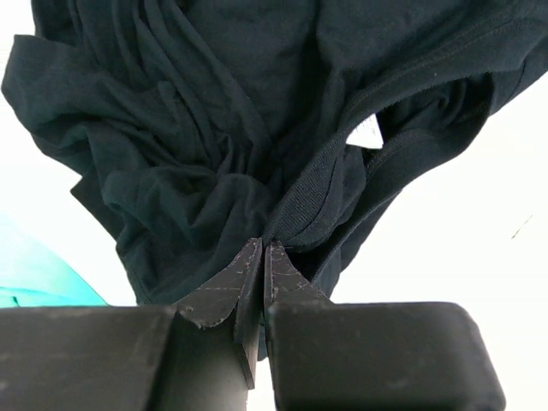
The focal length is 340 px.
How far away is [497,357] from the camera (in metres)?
0.272

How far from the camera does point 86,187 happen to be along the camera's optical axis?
208mm

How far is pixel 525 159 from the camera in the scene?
235mm

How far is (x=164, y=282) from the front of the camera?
0.191 m

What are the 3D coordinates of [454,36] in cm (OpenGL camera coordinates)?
(9.1, 8.9, -17.0)

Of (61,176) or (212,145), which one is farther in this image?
(61,176)

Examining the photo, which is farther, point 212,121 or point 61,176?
point 61,176

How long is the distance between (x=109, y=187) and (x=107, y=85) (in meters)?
0.059

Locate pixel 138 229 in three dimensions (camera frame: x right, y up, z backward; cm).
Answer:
(-8.2, -1.2, -19.9)

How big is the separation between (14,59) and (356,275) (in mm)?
271

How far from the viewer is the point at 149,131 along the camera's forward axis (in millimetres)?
198

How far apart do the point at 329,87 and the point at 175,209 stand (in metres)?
0.107

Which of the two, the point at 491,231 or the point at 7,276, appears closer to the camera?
the point at 491,231

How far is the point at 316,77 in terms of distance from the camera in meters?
0.195

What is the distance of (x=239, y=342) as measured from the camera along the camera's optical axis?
73 mm

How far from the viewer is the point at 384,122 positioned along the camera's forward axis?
196 millimetres

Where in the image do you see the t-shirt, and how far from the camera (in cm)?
(215, 128), 20.1 cm

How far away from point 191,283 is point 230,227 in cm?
3.8
